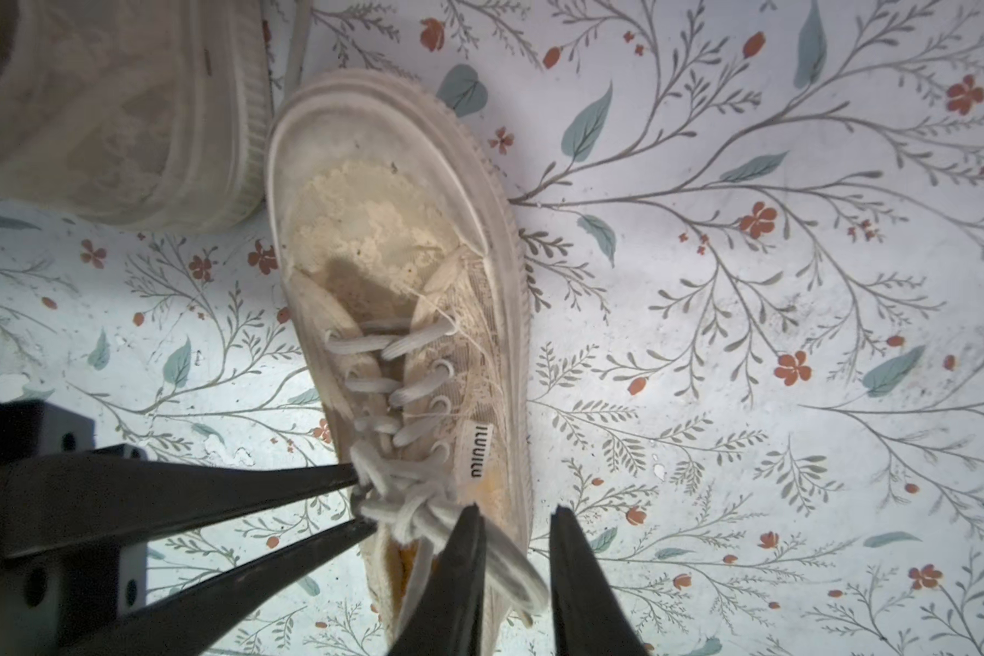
shift to point the gripper at the beige sneaker seen at (396, 233)	48 millimeters left; 53 millimeters up
range to the beige sneaker seen at (396, 233)	143 millimeters
